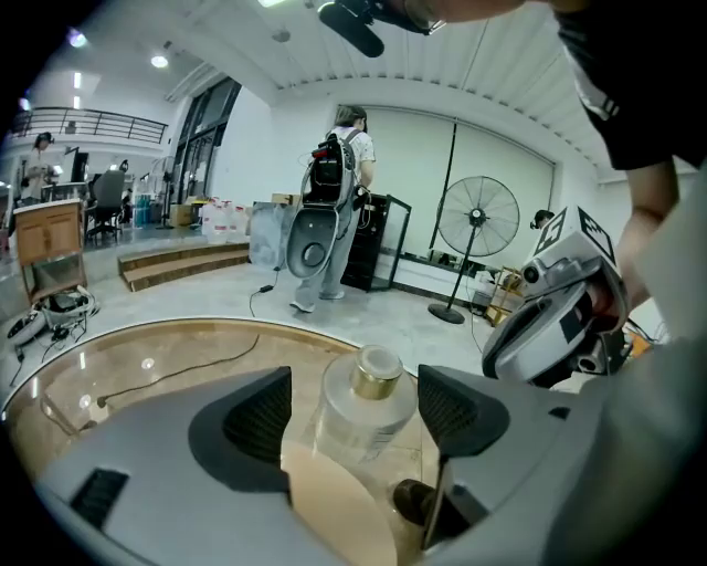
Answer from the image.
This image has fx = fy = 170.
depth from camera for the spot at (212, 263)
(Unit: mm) roughly 1545 mm
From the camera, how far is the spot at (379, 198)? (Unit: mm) roughly 1629 mm
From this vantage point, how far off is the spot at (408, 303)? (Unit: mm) roughly 1819 mm
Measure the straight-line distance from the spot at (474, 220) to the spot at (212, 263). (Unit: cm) roughly 277.3 cm
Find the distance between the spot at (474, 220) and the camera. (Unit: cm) roughly 135.4 cm
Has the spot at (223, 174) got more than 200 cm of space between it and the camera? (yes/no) yes
